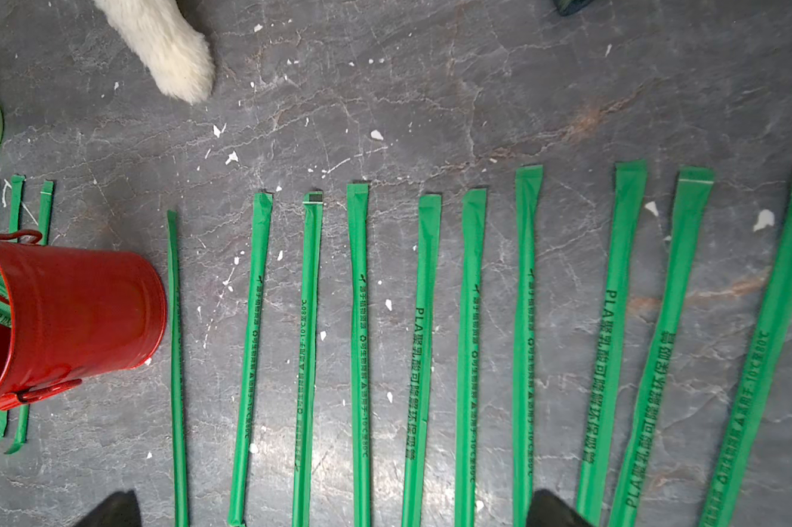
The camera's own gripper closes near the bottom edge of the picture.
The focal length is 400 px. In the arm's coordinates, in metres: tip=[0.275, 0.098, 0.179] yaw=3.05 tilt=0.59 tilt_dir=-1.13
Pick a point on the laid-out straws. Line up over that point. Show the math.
Laid-out straws: pixel (468, 357)
Going straight down, the gripper lands at: (425, 379)
Error right in the picture ≈ 0.026 m
Error up in the picture ≈ 0.014 m
Picture right, in the arm's axes = (cos(yaw), sin(yaw)) = (cos(3.05), sin(3.05)) = (-0.996, 0.091)
Picture up, in the arm's axes = (-sin(yaw), cos(yaw)) = (-0.091, -0.996)
Move = error right × picture right + error up × picture up = 0.026 × (-0.996, 0.091) + 0.014 × (-0.091, -0.996) = (-0.027, -0.012) m
Target = tip + move = (0.275, 0.098) + (-0.027, -0.012) = (0.248, 0.086) m
Distance to move = √((-0.027)² + (-0.012)²) = 0.030 m
Already lined up (within 0.02 m)? 0.030 ≥ 0.02, so no
